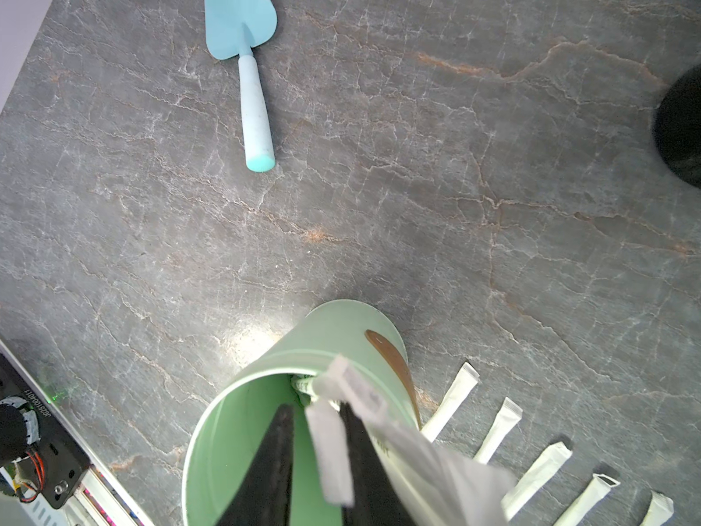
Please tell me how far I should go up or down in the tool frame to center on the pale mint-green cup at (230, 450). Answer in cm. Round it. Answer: Down 7 centimeters.
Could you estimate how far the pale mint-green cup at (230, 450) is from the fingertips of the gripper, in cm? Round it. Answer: 9 centimeters.
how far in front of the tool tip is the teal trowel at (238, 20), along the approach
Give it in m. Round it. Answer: 0.28 meters.
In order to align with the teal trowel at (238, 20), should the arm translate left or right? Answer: Left.
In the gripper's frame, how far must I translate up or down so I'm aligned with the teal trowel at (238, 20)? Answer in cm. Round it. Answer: Up 15 centimeters.
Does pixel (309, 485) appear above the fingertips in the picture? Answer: No.
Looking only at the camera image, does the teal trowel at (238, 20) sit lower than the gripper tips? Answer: No.
